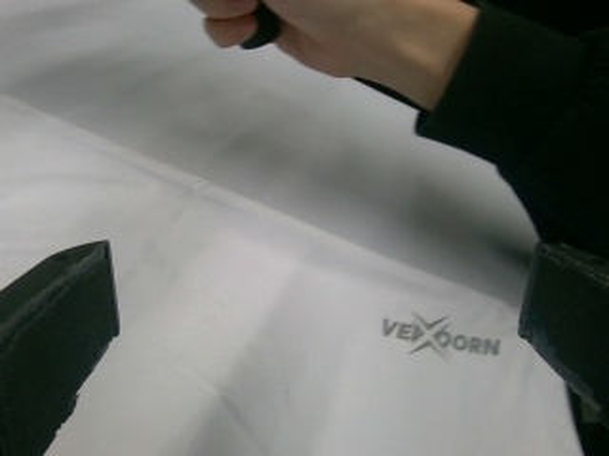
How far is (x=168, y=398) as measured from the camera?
15.2 centimetres

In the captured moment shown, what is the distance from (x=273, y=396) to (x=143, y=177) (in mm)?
134

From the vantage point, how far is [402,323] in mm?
216

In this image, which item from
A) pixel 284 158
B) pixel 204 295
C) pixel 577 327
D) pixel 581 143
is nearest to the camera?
pixel 577 327

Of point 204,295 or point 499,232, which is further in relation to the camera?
point 499,232

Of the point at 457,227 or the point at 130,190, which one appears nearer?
the point at 130,190

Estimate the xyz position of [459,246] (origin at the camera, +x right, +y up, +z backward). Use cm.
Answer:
(10.1, -1.2, -27.5)

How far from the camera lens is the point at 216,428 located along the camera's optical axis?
15.1cm

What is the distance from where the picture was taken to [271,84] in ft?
1.10

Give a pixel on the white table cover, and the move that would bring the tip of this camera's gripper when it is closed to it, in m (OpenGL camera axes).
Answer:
(335, 124), offset (0.021, 0.089, -0.211)

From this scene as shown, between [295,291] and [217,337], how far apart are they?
0.155 feet

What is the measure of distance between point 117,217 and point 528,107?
0.694 ft

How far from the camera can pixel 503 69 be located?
0.21 meters

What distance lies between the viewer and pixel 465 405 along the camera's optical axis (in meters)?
0.20

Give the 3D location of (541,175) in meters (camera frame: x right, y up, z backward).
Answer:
(0.124, 0.028, -0.224)

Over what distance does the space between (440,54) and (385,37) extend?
29 mm

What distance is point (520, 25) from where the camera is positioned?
20.9 cm

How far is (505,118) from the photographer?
0.705 feet
